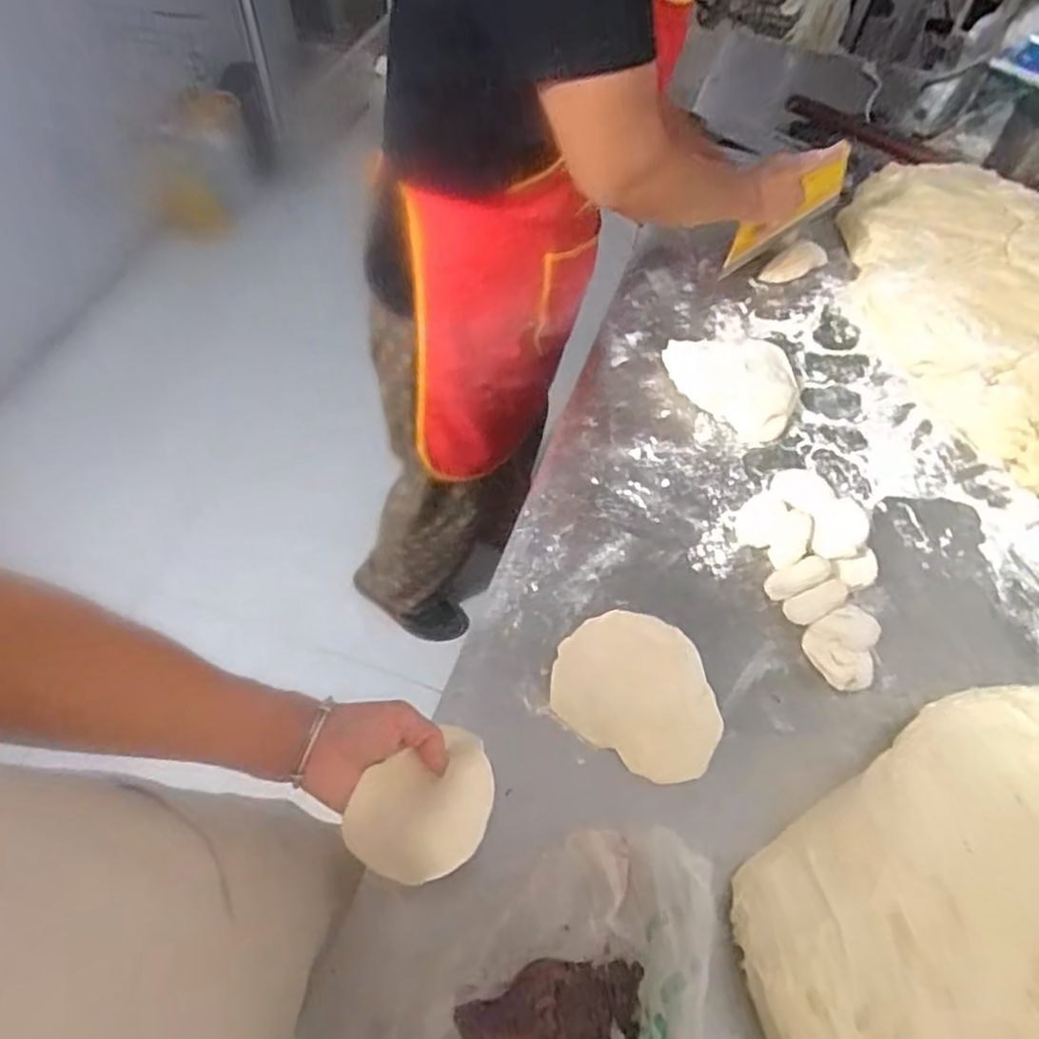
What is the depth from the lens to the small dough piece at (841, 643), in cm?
68.6
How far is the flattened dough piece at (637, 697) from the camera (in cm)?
66.6
